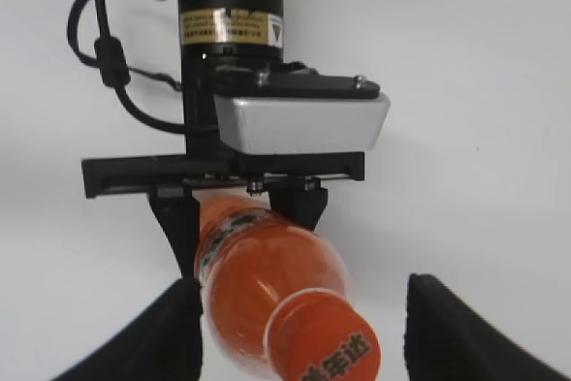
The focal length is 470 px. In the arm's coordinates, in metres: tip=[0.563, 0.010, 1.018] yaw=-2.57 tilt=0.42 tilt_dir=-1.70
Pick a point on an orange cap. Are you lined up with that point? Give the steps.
Orange cap: pixel (324, 349)
Going straight down, the gripper lands at: (283, 289)
Error right in the image ≈ 0.007 m
Error up in the image ≈ -0.014 m
Image right, in the arm's axes = (cos(yaw), sin(yaw)) = (cos(-2.57), sin(-2.57)) = (-0.841, -0.541)
Image up, in the arm's axes = (-sin(yaw), cos(yaw)) = (0.541, -0.841)
Move = error right × image right + error up × image up = 0.007 × (-0.841, -0.541) + (-0.014) × (0.541, -0.841) = (-0.013, 0.008) m
Goal = tip + move = (0.563, 0.010) + (-0.013, 0.008) = (0.550, 0.018) m
Length of the move = √((-0.013)² + 0.008²) = 0.015 m
Lined up (within 0.02 m)? 0.015 < 0.02, so yes
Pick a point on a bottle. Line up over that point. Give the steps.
Bottle: pixel (281, 315)
Going straight down, the gripper lands at: (283, 289)
Error right in the image ≈ -0.002 m
Error up in the image ≈ -0.007 m
Image right, in the arm's axes = (cos(yaw), sin(yaw)) = (cos(-2.57), sin(-2.57)) = (-0.841, -0.541)
Image up, in the arm's axes = (-sin(yaw), cos(yaw)) = (0.541, -0.841)
Move = error right × image right + error up × image up = -0.002 × (-0.841, -0.541) + (-0.007) × (0.541, -0.841) = (-0.002, 0.007) m
Goal = tip + move = (0.563, 0.010) + (-0.002, 0.007) = (0.561, 0.017) m
Length of the move = √((-0.002)² + 0.007²) = 0.007 m
Already lined up (within 0.02 m)? 0.007 < 0.02, so yes
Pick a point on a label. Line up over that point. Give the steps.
Label: pixel (204, 26)
Going straight down, the gripper lands at: (283, 289)
Error right in the image ≈ -0.010 m
Error up in the image ≈ 0.104 m
Image right, in the arm's axes = (cos(yaw), sin(yaw)) = (cos(-2.57), sin(-2.57)) = (-0.841, -0.541)
Image up, in the arm's axes = (-sin(yaw), cos(yaw)) = (0.541, -0.841)
Move = error right × image right + error up × image up = -0.010 × (-0.841, -0.541) + 0.104 × (0.541, -0.841) = (0.065, -0.082) m
Goal = tip + move = (0.563, 0.010) + (0.065, -0.082) = (0.628, -0.072) m
Length of the move = √(0.065² + (-0.082)²) = 0.105 m
Already lined up (within 0.02 m)? 0.105 ≥ 0.02, so no
